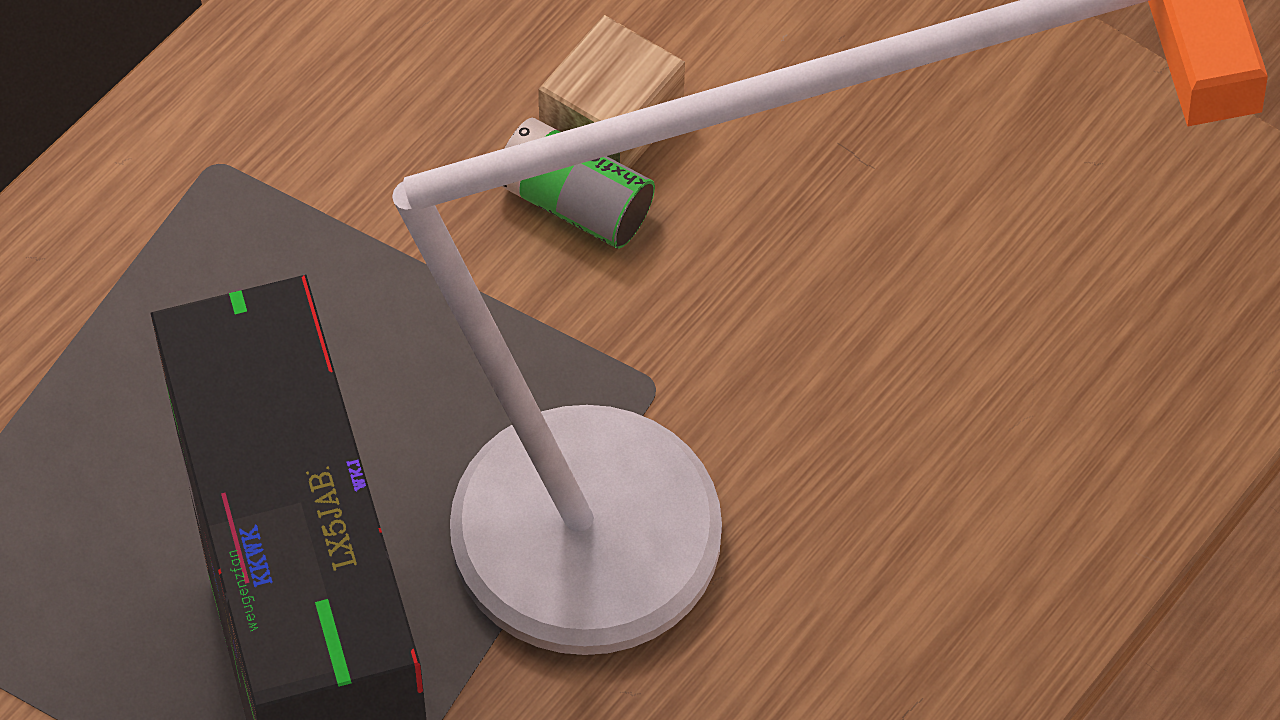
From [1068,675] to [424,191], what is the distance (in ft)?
1.235

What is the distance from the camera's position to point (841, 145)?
146.2 cm

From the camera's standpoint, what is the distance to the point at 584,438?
136.4 cm

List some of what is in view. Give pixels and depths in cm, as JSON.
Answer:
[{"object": "box", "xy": [286, 510], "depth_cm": 112.7}, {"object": "block", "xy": [610, 81], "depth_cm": 143.3}]

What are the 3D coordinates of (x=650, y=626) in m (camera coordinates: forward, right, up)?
(1.325, 0.004, -0.106)

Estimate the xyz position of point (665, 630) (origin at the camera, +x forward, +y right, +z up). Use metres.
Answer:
(1.334, 0.010, -0.109)

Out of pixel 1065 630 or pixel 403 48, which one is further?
pixel 403 48

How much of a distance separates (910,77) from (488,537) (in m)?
0.303

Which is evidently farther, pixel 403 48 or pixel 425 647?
pixel 403 48

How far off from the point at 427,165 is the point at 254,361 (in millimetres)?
312

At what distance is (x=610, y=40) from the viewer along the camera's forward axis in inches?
56.85

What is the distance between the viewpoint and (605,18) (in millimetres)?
1450

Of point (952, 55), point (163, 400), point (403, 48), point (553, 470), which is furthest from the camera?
point (403, 48)

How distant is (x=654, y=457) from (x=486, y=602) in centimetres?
9.3

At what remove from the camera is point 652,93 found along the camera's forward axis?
1.430 meters

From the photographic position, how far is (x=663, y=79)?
1434 millimetres

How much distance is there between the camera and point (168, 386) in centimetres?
117.6

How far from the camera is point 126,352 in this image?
55.23 inches
